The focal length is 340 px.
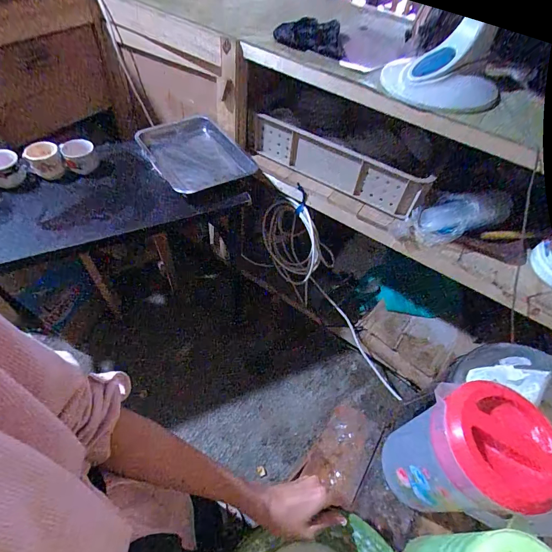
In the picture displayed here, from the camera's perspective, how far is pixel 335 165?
104.9cm

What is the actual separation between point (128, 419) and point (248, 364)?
1197 mm

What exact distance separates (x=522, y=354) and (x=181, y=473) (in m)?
0.79

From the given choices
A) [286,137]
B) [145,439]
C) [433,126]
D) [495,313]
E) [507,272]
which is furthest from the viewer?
[495,313]

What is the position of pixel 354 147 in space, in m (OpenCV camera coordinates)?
(0.225, -0.370, 0.968)

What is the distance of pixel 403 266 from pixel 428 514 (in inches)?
34.91

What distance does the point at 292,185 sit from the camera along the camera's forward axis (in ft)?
3.57

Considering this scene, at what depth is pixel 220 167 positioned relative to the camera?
3.504 ft

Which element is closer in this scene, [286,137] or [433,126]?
[433,126]

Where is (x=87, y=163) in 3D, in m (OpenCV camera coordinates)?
(-0.524, -0.312, 0.937)

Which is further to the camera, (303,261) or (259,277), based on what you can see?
(259,277)

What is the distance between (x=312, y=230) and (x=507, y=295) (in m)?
0.60

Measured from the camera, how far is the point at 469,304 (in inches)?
50.33

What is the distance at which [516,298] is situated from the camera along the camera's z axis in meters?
0.89

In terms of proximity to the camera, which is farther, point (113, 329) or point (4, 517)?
point (113, 329)

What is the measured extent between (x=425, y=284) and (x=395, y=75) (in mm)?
752

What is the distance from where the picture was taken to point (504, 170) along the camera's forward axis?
89.2 centimetres

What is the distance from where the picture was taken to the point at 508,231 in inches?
38.16

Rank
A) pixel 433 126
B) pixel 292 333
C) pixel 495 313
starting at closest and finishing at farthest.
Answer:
pixel 433 126 < pixel 495 313 < pixel 292 333

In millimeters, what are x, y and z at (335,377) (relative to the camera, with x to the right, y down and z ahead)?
(254, 435, 1443)

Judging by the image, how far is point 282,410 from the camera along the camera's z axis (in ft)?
4.25

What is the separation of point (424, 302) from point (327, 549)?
106.1 centimetres

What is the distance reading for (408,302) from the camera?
1378mm
